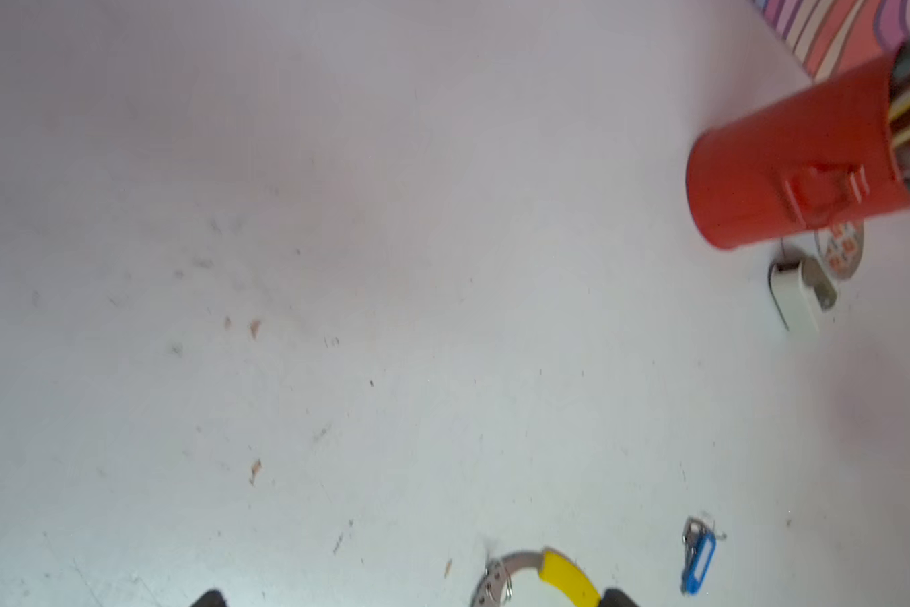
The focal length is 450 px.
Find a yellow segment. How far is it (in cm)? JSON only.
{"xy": [558, 572], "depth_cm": 29.7}
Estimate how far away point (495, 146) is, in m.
0.277
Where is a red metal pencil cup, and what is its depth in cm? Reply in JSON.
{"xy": [792, 171], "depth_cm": 29.2}
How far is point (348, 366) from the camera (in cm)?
23.7
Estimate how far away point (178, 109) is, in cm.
20.4
